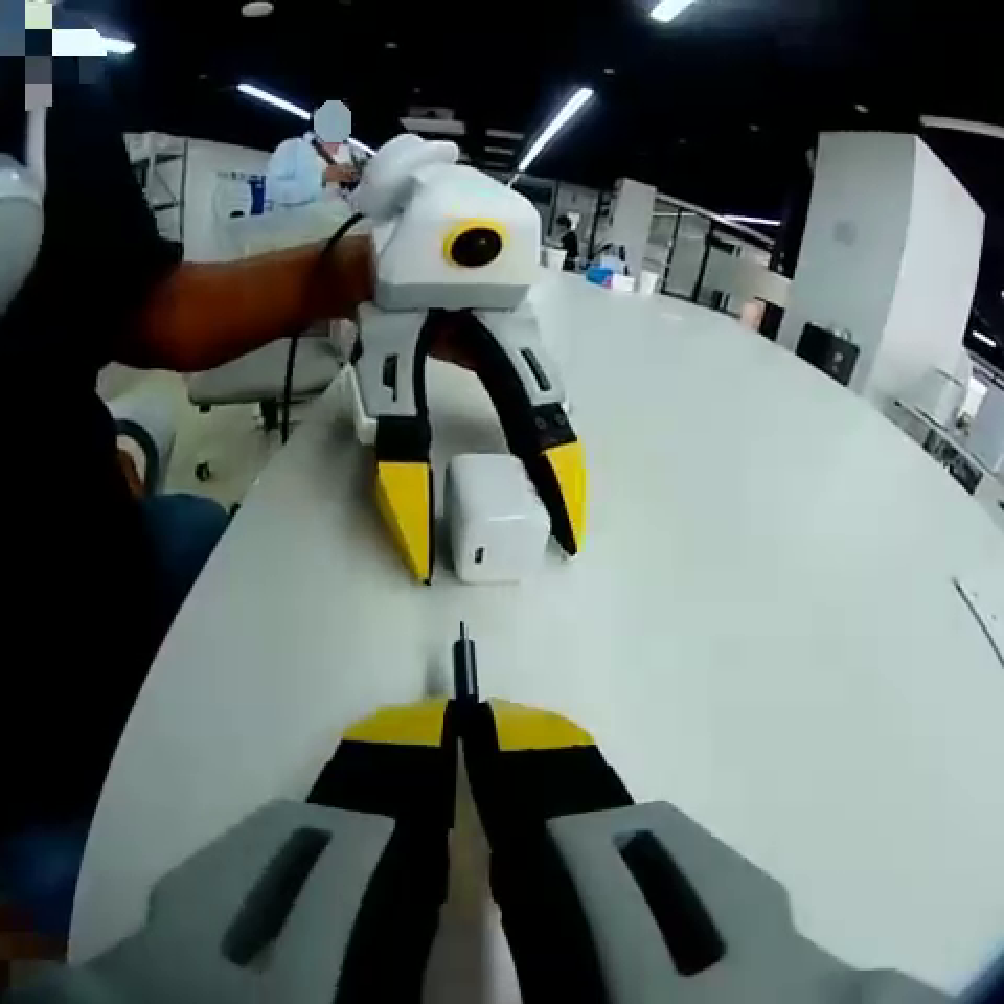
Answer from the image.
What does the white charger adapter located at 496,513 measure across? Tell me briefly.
Roughly 4.0 centimetres.
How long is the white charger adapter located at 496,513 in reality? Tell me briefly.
Approximately 5.6 centimetres.
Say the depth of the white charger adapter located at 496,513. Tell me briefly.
Somewhere near 16.9 centimetres.
